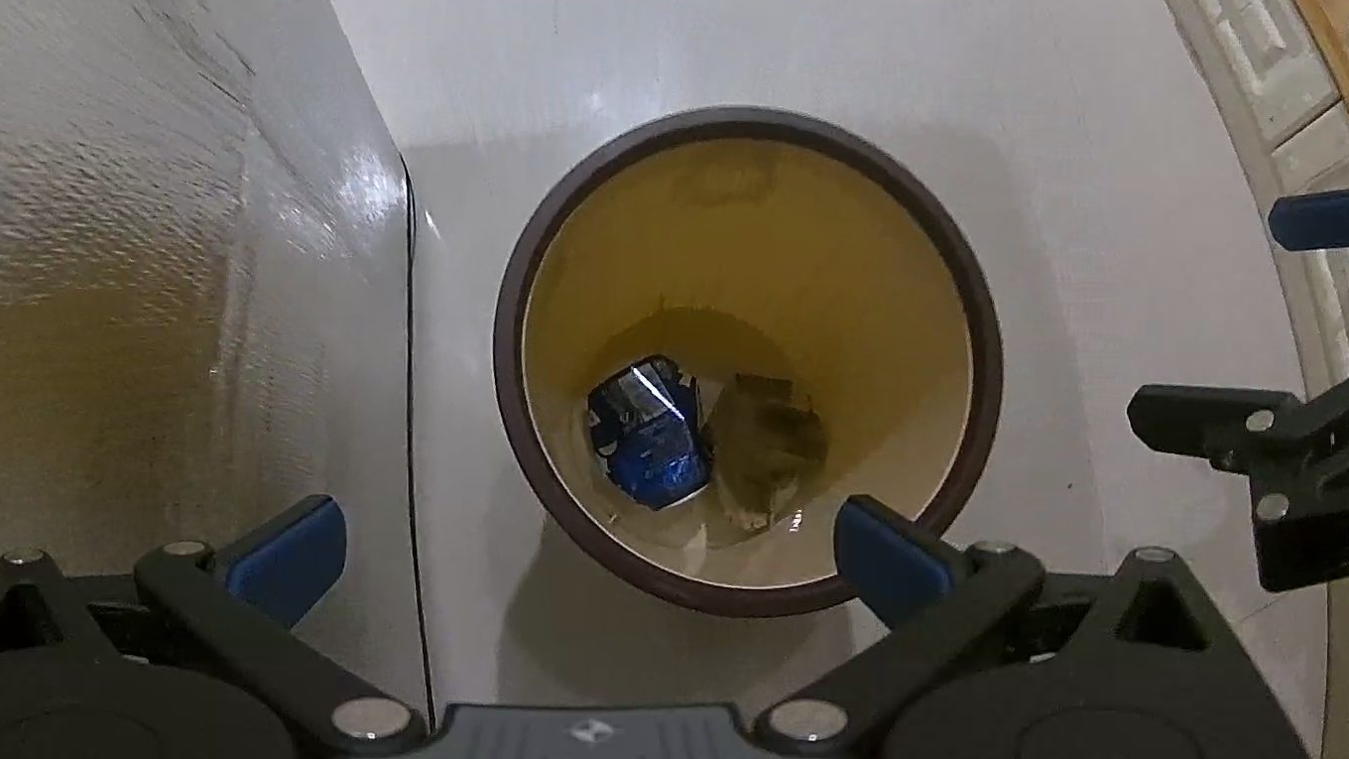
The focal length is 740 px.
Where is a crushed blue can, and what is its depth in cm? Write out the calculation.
Location: (643, 414)
Opposite edges: (624, 369), (682, 500)
Span in the image = sqrt((682 - 624)^2 + (500 - 369)^2) = 143 px
Physical span ≈ 10.5 cm
Depth = focal length * physical span / span in the image = 740 * 10.5 / 143 = 54.3 cm
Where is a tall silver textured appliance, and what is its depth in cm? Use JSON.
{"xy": [103, 212], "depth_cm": 16.4}
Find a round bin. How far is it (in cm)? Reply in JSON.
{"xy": [720, 239], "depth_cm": 48.8}
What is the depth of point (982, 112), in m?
0.678
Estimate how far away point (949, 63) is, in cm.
69.5
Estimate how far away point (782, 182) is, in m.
0.418
